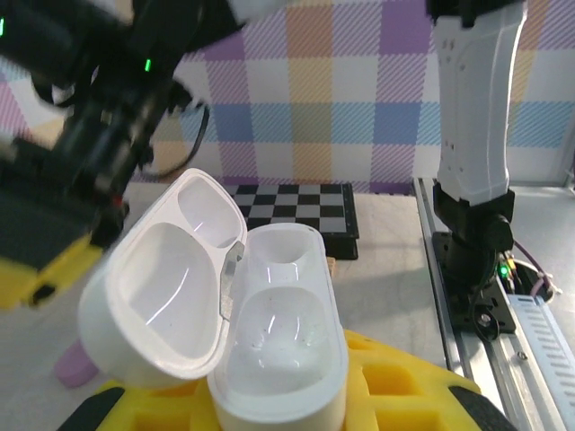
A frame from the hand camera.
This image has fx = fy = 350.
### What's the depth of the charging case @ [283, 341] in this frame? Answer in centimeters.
5.9 cm

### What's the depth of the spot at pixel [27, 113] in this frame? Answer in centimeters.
68.2 cm

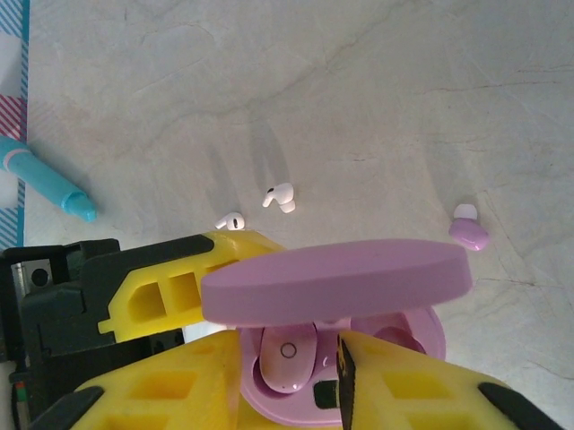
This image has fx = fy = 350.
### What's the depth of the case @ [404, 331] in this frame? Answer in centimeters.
9.6 cm

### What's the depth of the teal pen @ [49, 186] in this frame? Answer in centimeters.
42.6 cm

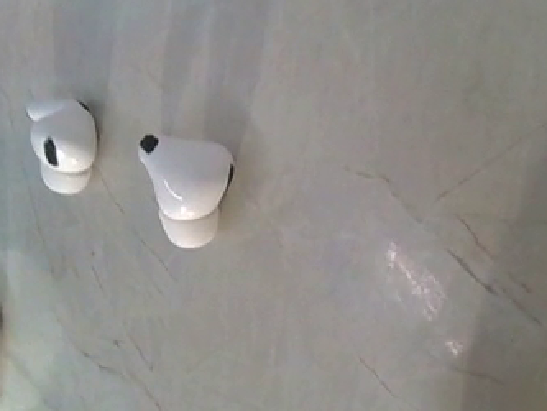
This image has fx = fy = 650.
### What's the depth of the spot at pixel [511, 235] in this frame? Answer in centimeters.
9.0 cm

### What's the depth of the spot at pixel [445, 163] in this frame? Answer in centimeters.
9.8 cm

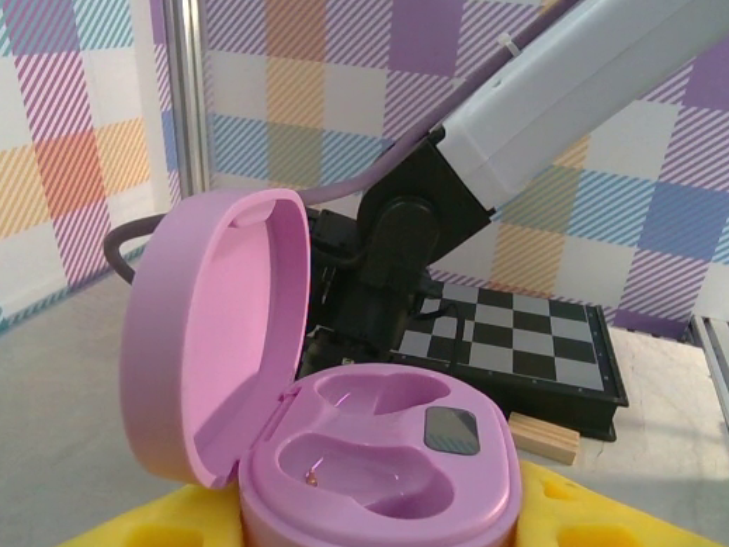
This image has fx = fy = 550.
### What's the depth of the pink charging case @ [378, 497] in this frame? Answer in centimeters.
7.3 cm

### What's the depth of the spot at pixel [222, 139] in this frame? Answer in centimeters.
84.5 cm

